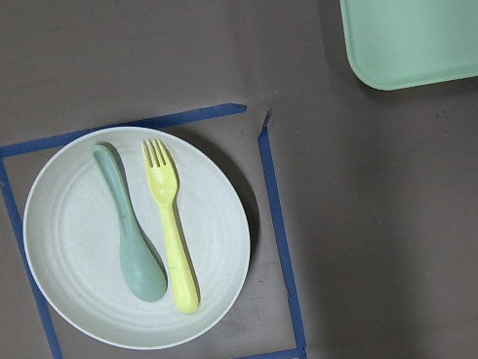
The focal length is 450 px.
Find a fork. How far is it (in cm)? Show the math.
Pixel: (171, 225)
Edge pixels: (154, 139), (189, 313)
Size in pixels = √((189 − 154)² + (313 − 139)²) = 177 px
True size ≈ 16.4 cm
Distance = focal length × true size / size in pixels = 450 × 16.4 / 177 = 41.7 cm
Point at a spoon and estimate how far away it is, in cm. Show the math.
Pixel: (132, 241)
Edge pixels: (101, 144), (153, 301)
Size in pixels = √((153 − 101)² + (301 − 144)²) = 165 px
True size ≈ 15.4 cm
Distance = focal length × true size / size in pixels = 450 × 15.4 / 165 = 42.0 cm
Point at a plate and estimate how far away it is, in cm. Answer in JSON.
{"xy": [69, 241], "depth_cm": 42.7}
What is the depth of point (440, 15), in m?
0.385
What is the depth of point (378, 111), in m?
0.404
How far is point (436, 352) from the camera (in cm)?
44.9
